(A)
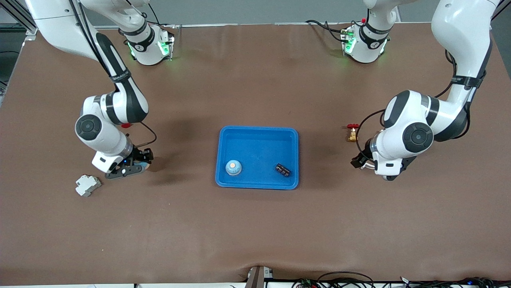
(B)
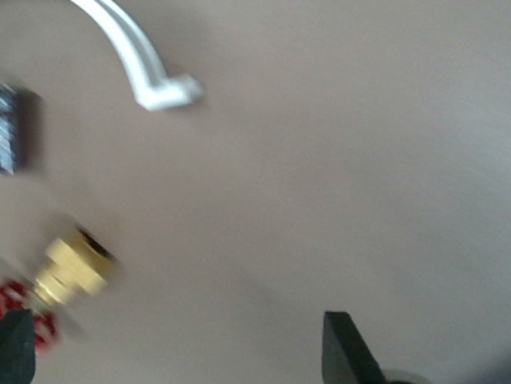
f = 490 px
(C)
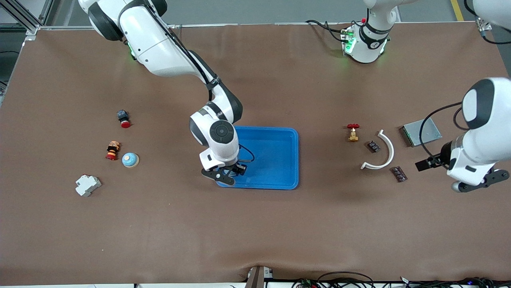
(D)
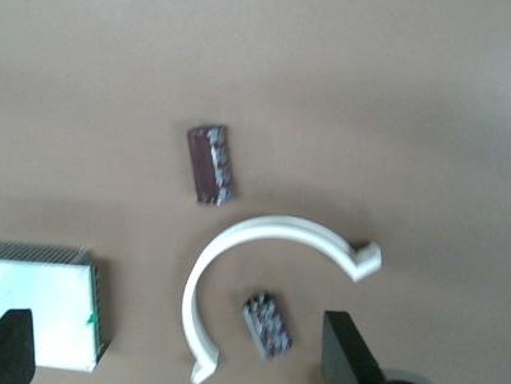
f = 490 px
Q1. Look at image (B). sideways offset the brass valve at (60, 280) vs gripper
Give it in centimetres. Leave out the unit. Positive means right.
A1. -8.0

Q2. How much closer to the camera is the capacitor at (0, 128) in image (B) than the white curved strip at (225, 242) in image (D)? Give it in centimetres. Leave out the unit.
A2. 13.6

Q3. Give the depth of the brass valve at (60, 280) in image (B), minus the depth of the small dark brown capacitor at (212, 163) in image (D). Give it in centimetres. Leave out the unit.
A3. -9.5

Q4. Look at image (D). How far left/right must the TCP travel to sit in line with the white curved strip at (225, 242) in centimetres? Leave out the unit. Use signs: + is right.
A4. 2.4

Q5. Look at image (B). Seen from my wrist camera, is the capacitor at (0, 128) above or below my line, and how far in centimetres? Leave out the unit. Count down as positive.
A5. -6.6

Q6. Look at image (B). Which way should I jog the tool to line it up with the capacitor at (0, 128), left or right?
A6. left

